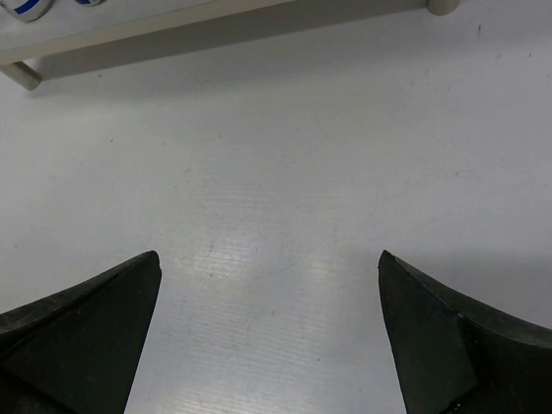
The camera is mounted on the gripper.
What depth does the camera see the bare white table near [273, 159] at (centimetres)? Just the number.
32.0

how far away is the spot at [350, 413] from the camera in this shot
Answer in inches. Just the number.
9.4

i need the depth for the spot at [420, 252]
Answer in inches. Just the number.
10.1

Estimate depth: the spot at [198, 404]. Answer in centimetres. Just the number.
27.2

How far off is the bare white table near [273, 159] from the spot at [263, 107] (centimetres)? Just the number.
5.3

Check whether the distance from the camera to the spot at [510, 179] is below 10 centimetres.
No

